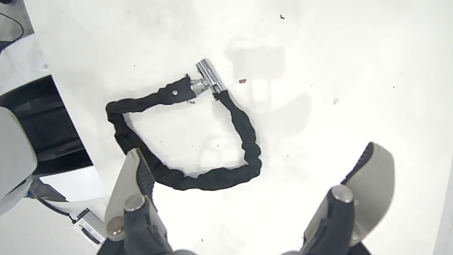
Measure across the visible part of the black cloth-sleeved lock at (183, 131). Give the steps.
Real span ≈ 17.1 cm
Opposite edges: (163, 87), (210, 190)
Span in the image = √((210 − 163)² + (190 − 87)²) = 113 px
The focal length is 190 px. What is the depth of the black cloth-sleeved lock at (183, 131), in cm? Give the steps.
Depth = focal length × real span / span in the image = 190 × 17.1 / 113 = 28.8 cm
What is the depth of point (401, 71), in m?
0.248
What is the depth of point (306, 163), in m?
0.305
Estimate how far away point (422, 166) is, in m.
0.290
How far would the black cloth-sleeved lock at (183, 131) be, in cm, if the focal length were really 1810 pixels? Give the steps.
Depth = focal length × real span / span in the image = 1810 × 17.1 / 113 = 273.9 cm
